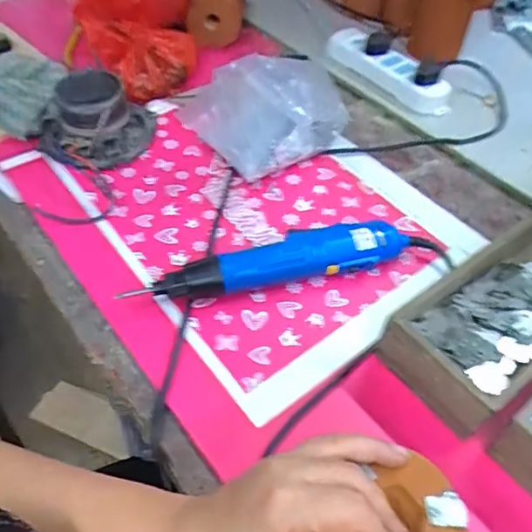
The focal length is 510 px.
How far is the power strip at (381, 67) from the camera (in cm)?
72.6
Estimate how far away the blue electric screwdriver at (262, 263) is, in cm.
48.2
